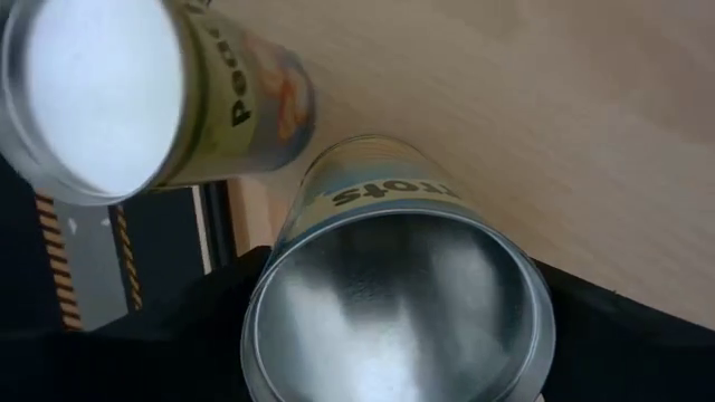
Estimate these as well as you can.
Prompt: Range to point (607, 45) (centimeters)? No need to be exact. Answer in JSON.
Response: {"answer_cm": 15}

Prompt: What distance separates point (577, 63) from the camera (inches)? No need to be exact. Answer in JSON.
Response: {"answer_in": 6}

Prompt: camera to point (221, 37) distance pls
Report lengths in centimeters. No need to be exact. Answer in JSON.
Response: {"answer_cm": 10}

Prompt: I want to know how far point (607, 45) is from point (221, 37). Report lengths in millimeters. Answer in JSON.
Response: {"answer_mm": 149}

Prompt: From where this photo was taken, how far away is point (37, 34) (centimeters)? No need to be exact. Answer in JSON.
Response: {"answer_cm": 9}

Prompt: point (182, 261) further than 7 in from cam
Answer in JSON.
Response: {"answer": true}

